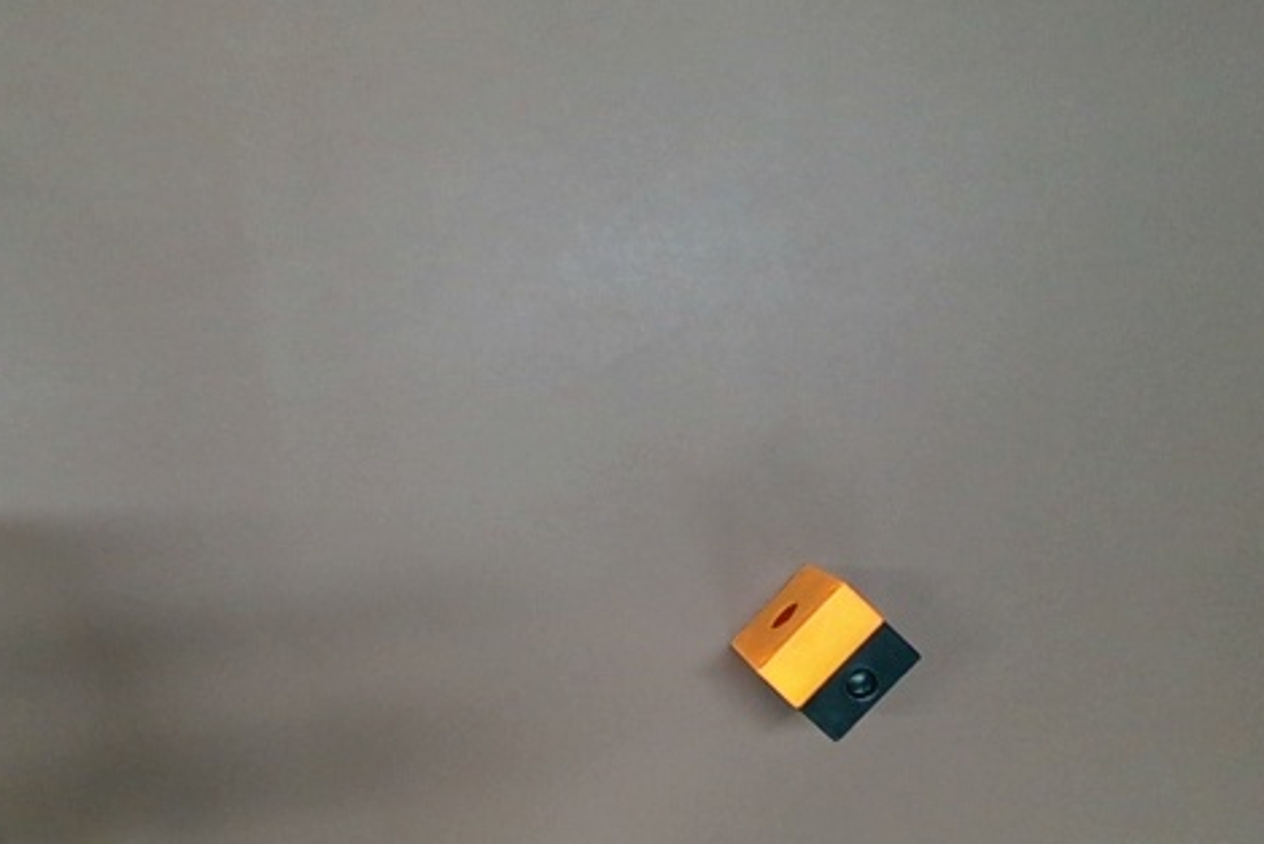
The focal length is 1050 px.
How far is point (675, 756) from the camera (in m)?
0.681
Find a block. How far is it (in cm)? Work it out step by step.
Location: (820, 643)
Endpoints: (774, 600), (879, 700)
Apparent span = √((879 − 774)² + (700 − 600)²) = 145 px
Real span ≈ 8.6 cm
Depth = focal length × real span ÷ apparent span = 1050 × 8.6 ÷ 145 = 62.3 cm
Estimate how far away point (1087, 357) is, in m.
0.636
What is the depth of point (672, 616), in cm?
66.6
